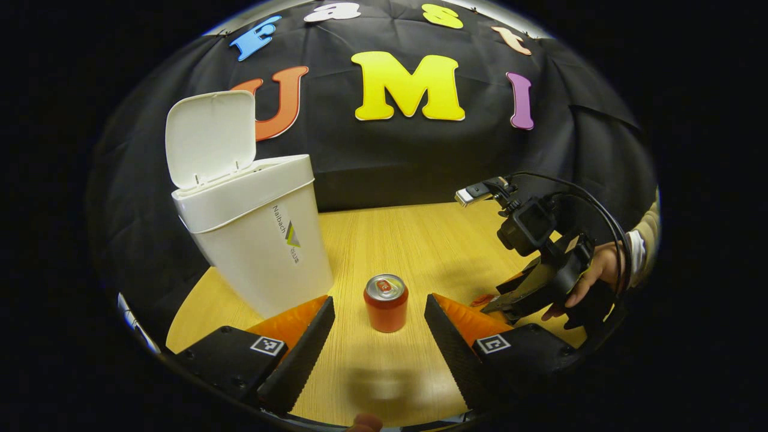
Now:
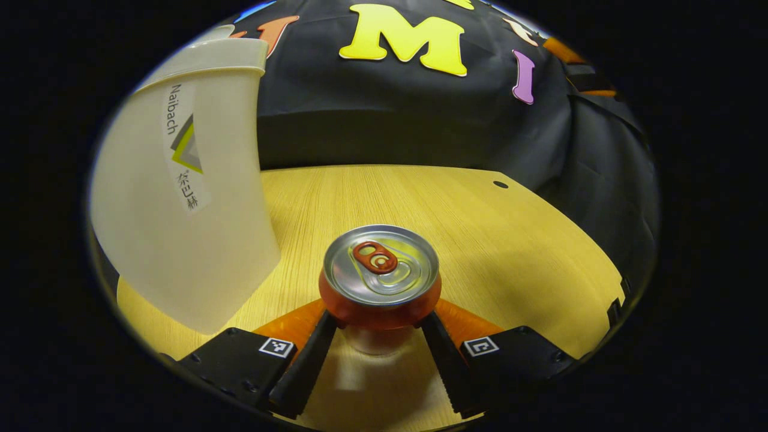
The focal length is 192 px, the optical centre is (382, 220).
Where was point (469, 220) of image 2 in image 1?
[463, 253]
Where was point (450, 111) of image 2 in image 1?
[454, 156]
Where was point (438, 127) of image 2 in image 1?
[446, 171]
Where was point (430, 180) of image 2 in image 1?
[441, 219]
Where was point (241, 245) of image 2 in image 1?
[314, 278]
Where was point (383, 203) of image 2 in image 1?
[401, 243]
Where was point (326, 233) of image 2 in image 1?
[362, 267]
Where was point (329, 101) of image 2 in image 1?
[355, 160]
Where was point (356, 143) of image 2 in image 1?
[381, 191]
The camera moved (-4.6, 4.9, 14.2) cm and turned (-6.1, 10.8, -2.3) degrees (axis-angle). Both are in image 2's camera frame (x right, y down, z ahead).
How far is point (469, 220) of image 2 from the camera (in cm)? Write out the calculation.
Match in image 1: (463, 253)
Lens distortion: too large to triangulate
Depth ≈ 31.3 cm
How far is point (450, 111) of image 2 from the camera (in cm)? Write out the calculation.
Match in image 1: (454, 156)
Lens distortion: too large to triangulate
Depth ≈ 41.1 cm
